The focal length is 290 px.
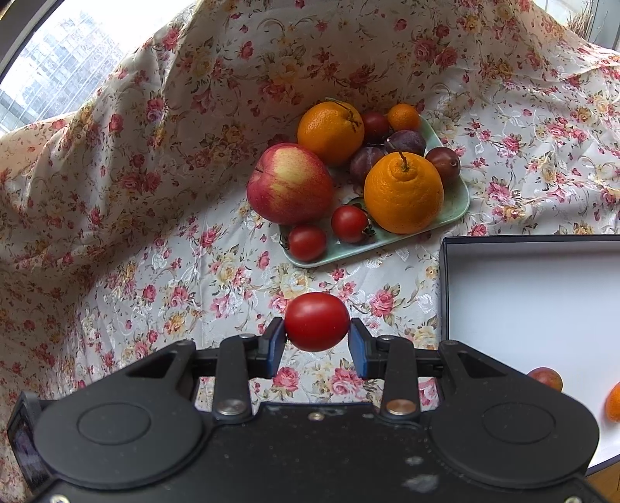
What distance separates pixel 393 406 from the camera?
0.057 meters

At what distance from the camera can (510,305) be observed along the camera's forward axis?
20.6cm

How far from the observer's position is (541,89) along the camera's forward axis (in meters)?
0.251

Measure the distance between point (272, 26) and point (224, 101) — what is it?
0.090 meters

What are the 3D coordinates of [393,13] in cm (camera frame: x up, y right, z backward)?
(23.6, 7.4, -20.4)

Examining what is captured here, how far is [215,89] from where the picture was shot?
23.7 cm

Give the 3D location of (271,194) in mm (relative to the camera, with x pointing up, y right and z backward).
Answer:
(48, -38, -230)

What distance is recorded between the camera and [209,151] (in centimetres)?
29.2

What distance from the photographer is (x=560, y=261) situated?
200mm

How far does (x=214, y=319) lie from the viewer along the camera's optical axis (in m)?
0.281

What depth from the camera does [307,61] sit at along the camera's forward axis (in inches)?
9.21

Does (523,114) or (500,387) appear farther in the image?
(523,114)

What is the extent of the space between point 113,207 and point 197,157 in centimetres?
13.0

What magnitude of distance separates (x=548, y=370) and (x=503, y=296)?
0.078 meters

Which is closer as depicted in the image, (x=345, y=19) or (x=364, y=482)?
(x=364, y=482)

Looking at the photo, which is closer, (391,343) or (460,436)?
(460,436)

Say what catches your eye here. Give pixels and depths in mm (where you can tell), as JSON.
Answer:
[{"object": "red tomato", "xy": [317, 321], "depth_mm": 123}, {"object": "white box", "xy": [523, 302], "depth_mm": 203}, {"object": "green tray", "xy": [457, 205], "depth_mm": 248}, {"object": "apple", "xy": [291, 184], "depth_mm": 226}, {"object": "reddish fruit", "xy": [545, 378]}]

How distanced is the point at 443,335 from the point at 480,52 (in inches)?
12.54
